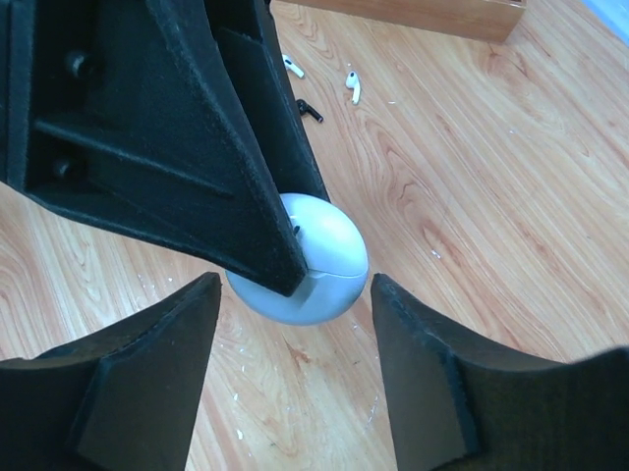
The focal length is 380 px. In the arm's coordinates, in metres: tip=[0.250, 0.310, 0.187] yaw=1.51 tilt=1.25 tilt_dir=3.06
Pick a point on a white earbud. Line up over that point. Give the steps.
White earbud: at (352, 82)
Spot straight below the gripper: (295, 283)
Offset right in the picture ~ 0.059 m
Offset up in the picture ~ 0.252 m
Picture right, in the arm's axes = (cos(yaw), sin(yaw)) = (cos(1.51), sin(1.51)) = (0.061, 0.998)
Picture up, in the arm's axes = (-sin(yaw), cos(yaw)) = (-0.998, 0.061)
Move = offset right * picture right + offset up * picture up = 0.059 * (0.061, 0.998) + 0.252 * (-0.998, 0.061) = (-0.248, 0.074) m
Goal = tip + move = (0.250, 0.310) + (-0.248, 0.074) = (0.002, 0.384) m
Length of the move = sqrt((-0.248)**2 + 0.074**2) = 0.259 m
Lined up before the move (within 0.02 m)? 0.259 >= 0.02, so no
